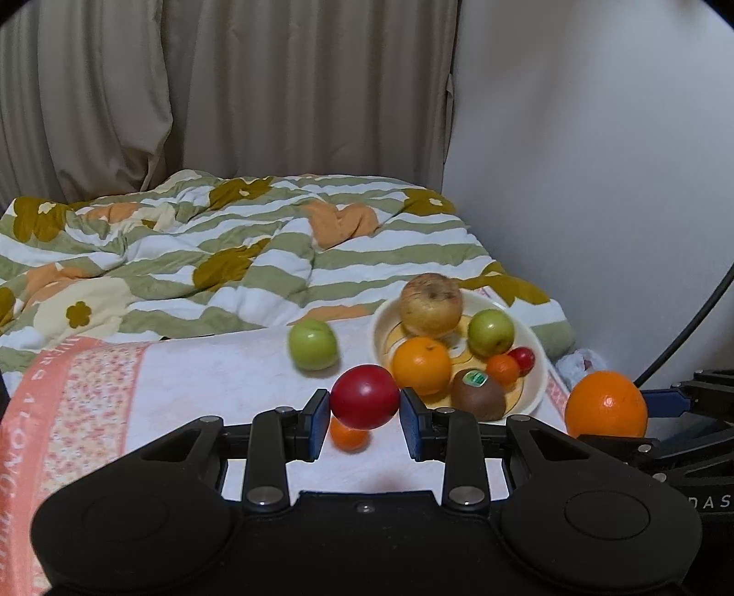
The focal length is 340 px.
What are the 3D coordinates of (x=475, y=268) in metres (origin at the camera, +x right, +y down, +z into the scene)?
(0.269, -0.128, 0.817)

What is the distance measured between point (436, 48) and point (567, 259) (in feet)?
3.200

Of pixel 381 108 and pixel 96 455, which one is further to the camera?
pixel 381 108

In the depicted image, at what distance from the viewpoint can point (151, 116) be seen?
2.866 ft

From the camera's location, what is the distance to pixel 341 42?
0.970m

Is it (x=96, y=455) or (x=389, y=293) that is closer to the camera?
(x=96, y=455)

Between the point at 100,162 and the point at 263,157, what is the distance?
0.691m

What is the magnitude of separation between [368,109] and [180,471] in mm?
1457

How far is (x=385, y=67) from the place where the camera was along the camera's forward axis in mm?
1094

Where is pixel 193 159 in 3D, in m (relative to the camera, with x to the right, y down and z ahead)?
(-0.700, -0.652, 1.147)

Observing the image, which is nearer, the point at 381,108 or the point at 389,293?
the point at 389,293

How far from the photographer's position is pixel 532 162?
84.2 cm

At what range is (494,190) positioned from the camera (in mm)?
1051

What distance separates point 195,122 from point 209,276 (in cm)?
79.7

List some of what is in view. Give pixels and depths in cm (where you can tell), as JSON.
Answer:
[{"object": "cable", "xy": [688, 330]}, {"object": "small red fruit", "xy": [365, 397], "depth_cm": 14.5}]

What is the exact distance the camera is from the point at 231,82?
996 mm

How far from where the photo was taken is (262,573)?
4.1 cm

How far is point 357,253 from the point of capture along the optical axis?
2.848 ft
